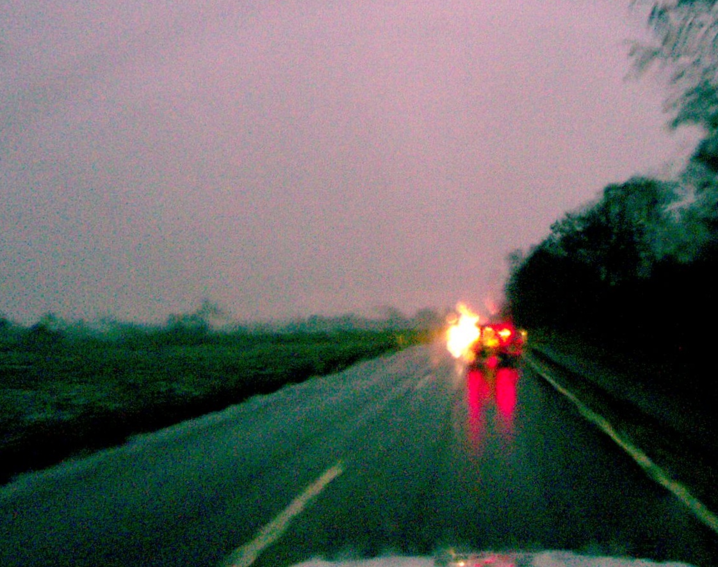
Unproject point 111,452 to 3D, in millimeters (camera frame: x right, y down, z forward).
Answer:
(-3214, 2278, 9079)

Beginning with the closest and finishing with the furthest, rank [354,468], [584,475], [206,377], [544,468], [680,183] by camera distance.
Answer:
[584,475] < [544,468] < [354,468] < [680,183] < [206,377]

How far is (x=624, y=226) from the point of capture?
36630 mm

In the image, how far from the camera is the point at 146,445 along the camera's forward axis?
393 inches

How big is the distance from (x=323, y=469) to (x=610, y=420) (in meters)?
4.31

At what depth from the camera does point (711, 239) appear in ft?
59.9

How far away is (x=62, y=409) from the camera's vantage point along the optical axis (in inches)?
918

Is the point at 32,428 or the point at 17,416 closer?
the point at 32,428

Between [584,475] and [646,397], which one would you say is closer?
[584,475]

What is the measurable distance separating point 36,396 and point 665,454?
92.5 ft

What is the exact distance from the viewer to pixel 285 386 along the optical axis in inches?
752

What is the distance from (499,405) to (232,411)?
11.1m

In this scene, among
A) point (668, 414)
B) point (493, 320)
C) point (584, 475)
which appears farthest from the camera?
point (493, 320)

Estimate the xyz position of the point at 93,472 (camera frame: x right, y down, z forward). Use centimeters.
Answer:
(-302, 223, 797)

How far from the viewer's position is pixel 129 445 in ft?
31.7

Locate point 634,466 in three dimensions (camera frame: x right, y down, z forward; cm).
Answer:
(310, 203, 643)

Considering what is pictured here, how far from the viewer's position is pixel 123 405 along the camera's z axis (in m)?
23.6

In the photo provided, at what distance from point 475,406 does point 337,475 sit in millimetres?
15451

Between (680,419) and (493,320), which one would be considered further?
(493,320)

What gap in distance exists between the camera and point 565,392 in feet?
42.3

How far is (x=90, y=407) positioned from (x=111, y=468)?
16564 mm

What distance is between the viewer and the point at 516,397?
2081 cm

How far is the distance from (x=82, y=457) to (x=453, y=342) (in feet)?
48.1
